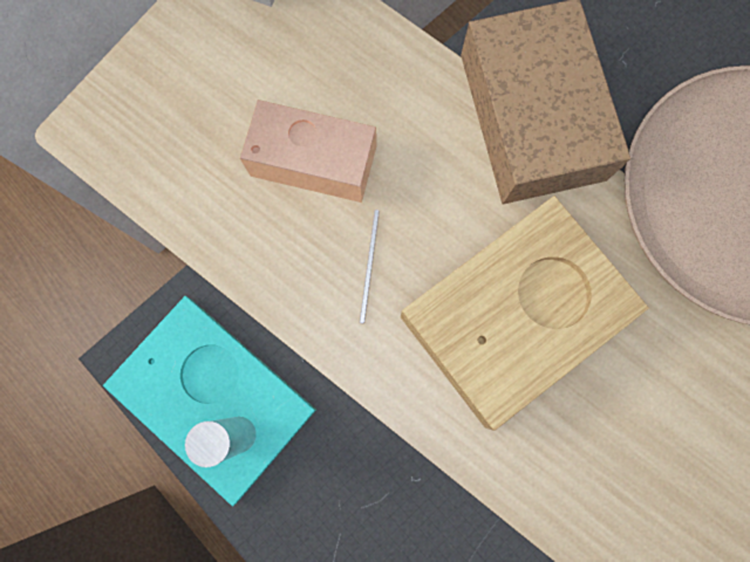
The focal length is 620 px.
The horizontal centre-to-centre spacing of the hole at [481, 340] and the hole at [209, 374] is 16.3 centimetres.
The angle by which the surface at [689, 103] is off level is 24 degrees.
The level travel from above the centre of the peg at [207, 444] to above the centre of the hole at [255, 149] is 17.2 centimetres.
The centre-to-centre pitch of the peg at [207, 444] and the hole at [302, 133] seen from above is 18.6 centimetres.
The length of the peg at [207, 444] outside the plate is 6.7 centimetres.
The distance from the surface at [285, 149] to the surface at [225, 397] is 15.7 centimetres.
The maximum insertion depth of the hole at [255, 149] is 0.4 centimetres.
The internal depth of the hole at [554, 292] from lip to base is 0.9 centimetres.
